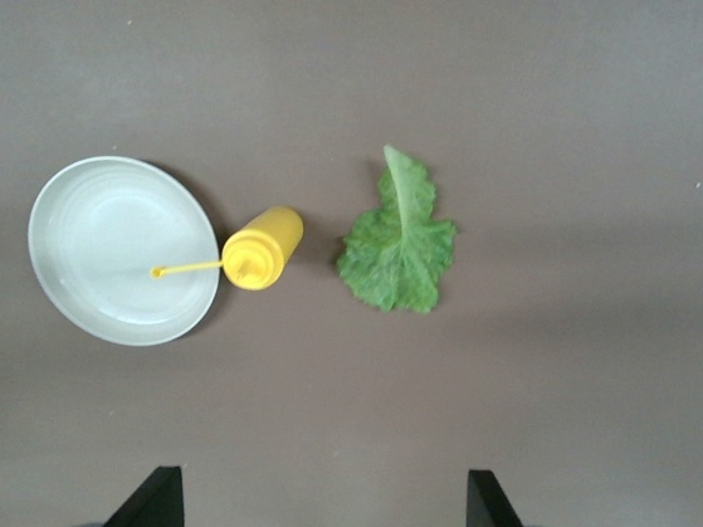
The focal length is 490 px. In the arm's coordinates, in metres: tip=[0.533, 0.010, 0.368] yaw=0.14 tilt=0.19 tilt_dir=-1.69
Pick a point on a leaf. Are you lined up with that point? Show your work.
Leaf: at (399, 250)
Going straight down, the gripper lands at: (363, 259)
Error right in the image ≈ 0.036 m
Error up in the image ≈ 0.010 m
Image right, in the arm's axes = (cos(yaw), sin(yaw)) = (cos(0.14), sin(0.14)) = (0.990, 0.140)
Image up, in the arm's axes = (-sin(yaw), cos(yaw)) = (-0.140, 0.990)
Move = error right × image right + error up × image up = 0.036 × (0.990, 0.140) + 0.010 × (-0.140, 0.990) = (0.034, 0.015) m
Target = tip + move = (0.533, 0.010) + (0.034, 0.015) = (0.567, 0.025) m
Length of the move = √(0.034² + 0.015²) = 0.037 m
Lined up (within 0.02 m)? 0.037 ≥ 0.02, so no
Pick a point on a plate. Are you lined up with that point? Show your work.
Plate: at (111, 219)
Going straight down, the gripper lands at: (363, 259)
Error right in the image ≈ -0.264 m
Error up in the image ≈ 0.043 m
Image right, in the arm's axes = (cos(yaw), sin(yaw)) = (cos(0.14), sin(0.14)) = (0.990, 0.140)
Image up, in the arm's axes = (-sin(yaw), cos(yaw)) = (-0.140, 0.990)
Move = error right × image right + error up × image up = -0.264 × (0.990, 0.140) + 0.043 × (-0.140, 0.990) = (-0.267, 0.006) m
Target = tip + move = (0.533, 0.010) + (-0.267, 0.006) = (0.266, 0.016) m
Length of the move = √((-0.267)² + 0.006²) = 0.267 m
Lined up (within 0.02 m)? 0.267 ≥ 0.02, so no
